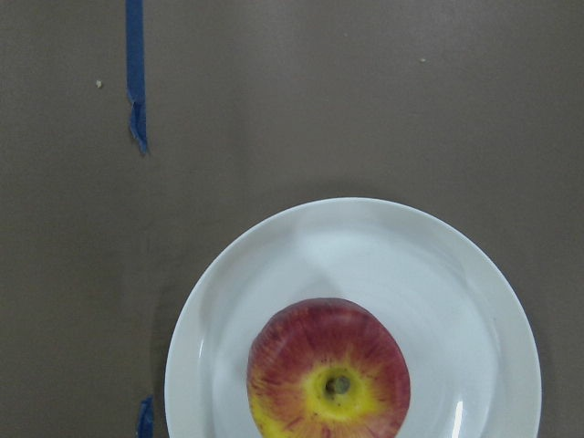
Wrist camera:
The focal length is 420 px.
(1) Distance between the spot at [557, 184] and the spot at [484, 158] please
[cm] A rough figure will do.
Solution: Roughly 4 cm in a straight line.
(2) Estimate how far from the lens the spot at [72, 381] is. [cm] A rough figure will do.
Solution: That's 22 cm.
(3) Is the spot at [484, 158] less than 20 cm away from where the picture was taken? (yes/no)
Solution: No.
